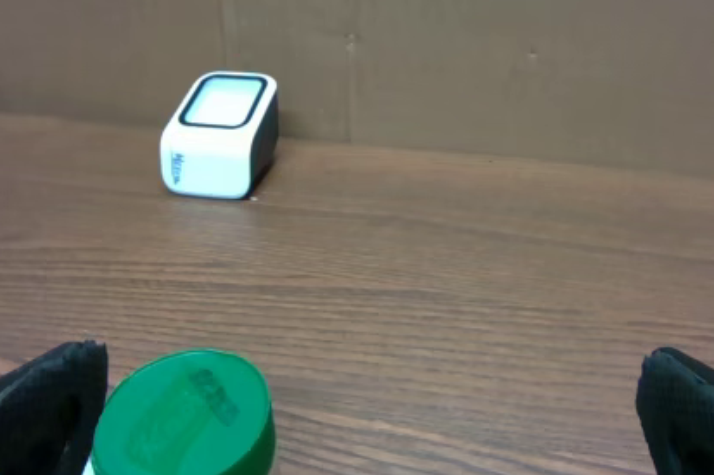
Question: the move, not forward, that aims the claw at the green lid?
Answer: Left by 0.070m; down by 0.100m.

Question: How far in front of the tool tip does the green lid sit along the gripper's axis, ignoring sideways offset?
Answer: About 0.074m.

